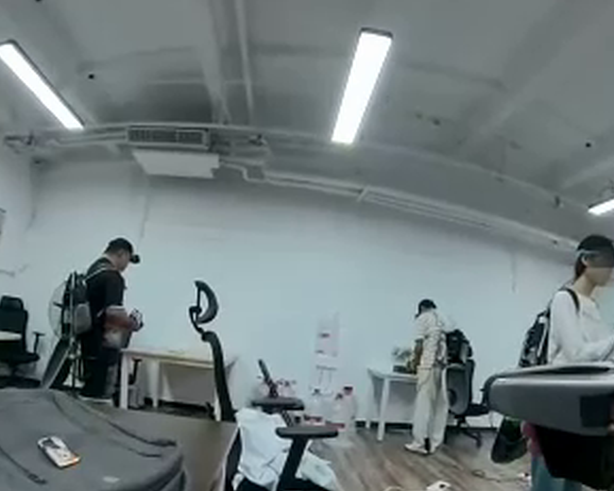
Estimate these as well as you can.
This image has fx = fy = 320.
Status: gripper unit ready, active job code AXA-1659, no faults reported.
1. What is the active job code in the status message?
AXA-1659
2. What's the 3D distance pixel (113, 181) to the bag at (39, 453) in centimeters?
426
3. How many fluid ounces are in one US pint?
16 US fluid ounces
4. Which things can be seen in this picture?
There are people, backpacks, tables, office chairs, ceiling lights, pipes and a grey bag.
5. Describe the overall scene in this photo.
The photo shows a white-walled room with a wood-look floor, where three people wearing backpacks are standing. Office chairs and simple tables are spread around the room, and a grey bag lies on a dark surface in the foreground. Pipes and an air-conditioning unit run along the upper part of the room.
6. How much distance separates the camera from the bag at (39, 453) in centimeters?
32
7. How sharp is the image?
Rather soft and slightly blurry
